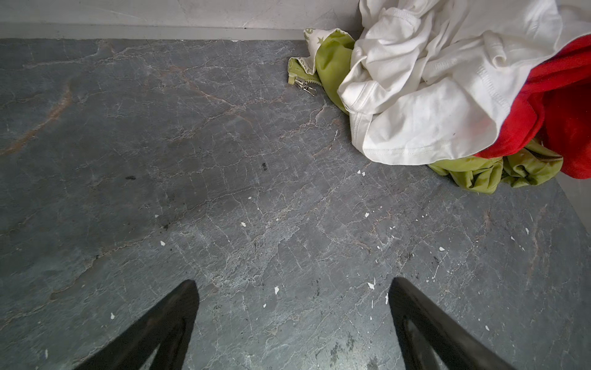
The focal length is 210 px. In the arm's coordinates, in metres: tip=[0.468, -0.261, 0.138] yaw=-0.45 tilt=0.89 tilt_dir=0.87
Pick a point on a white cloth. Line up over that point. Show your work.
White cloth: at (444, 58)
Going straight down, the gripper lands at: (256, 281)
Gap right in the picture ~ 0.201 m
Gap up in the picture ~ 0.233 m
Picture right, in the arm's axes = (cos(yaw), sin(yaw)) = (cos(-0.45), sin(-0.45)) = (0.900, -0.435)
Picture up, in the arm's axes = (-sin(yaw), cos(yaw)) = (0.435, 0.900)
Move = gap right * picture right + gap up * picture up = 0.201 * (0.900, -0.435) + 0.233 * (0.435, 0.900) = (0.282, 0.122) m
Goal = tip + move = (0.468, -0.261) + (0.282, 0.122) = (0.750, -0.139) m
Distance to move = sqrt(0.282**2 + 0.122**2) = 0.307 m
Lined up to begin with (within 0.02 m)? 0.307 >= 0.02, so no
